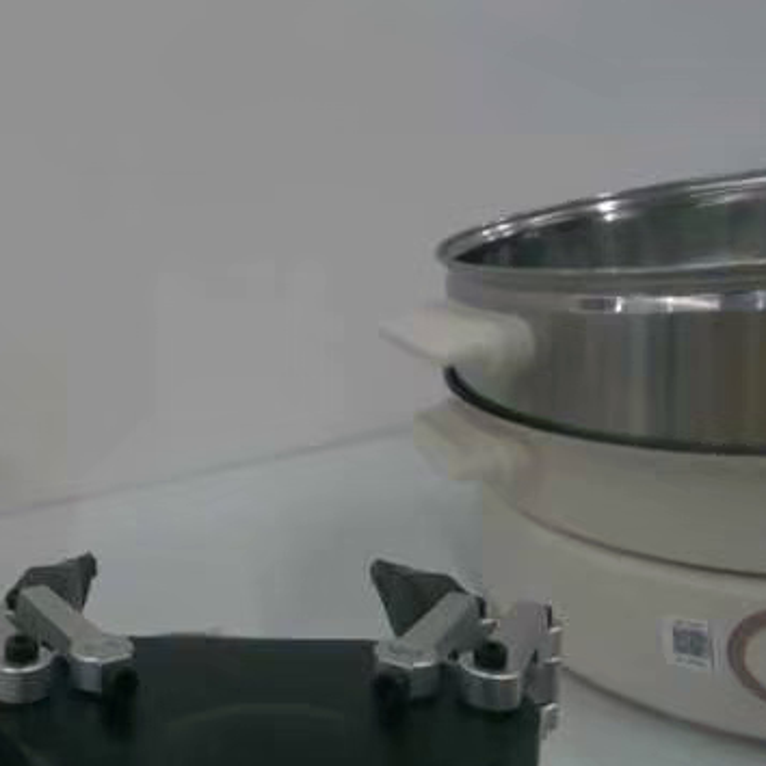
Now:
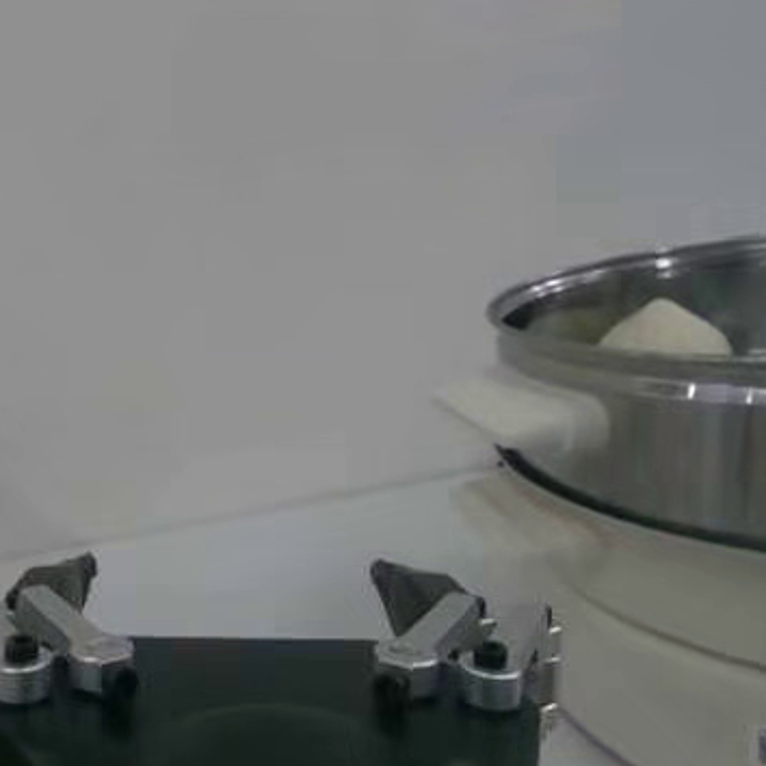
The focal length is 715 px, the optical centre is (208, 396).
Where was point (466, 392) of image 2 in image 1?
[413, 324]
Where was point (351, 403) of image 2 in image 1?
[325, 358]
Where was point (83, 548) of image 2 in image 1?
[68, 503]
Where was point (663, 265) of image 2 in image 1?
[606, 208]
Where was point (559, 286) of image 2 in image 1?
[508, 231]
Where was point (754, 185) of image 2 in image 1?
[711, 137]
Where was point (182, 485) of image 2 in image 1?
[163, 441]
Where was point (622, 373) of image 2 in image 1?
[556, 293]
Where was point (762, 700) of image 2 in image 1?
[678, 592]
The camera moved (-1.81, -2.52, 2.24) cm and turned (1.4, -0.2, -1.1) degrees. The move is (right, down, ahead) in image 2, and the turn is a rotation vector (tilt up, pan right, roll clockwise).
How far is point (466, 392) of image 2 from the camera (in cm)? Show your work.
In image 1: (413, 324)
Lens distortion: small
Corrected for the turn = (413, 324) rotated by (-1.4, 0.2, 1.1) degrees = (416, 346)
Disparity in x = 416 - 466 = -50 px
Pixels from centre = 416 - 208 = 208 px
Depth = (focal length * move right - pixels from centre * move ahead) / disparity = (715 * (-1.81) - 208 * 2.24) / (-50) = (-1294.15 - 465.92) / (-50) = -1760.07 / (-50) = 35.2 cm
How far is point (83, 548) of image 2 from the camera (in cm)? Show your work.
In image 1: (68, 503)
Lens distortion: small
Corrected for the turn = (68, 503) rotated by (-1.4, 0.2, 1.1) degrees = (68, 518)
Disparity in y = 518 - 548 = -30 px
Pixels from centre = 518 - 396 = 122 px
Depth = (focal length * move down - pixels from centre * move ahead) / disparity = (715 * (-2.52) - 122 * 2.24) / (-30) = (-1801.8 - 273.28) / (-30) = -2075.08 / (-30) = 69.2 cm
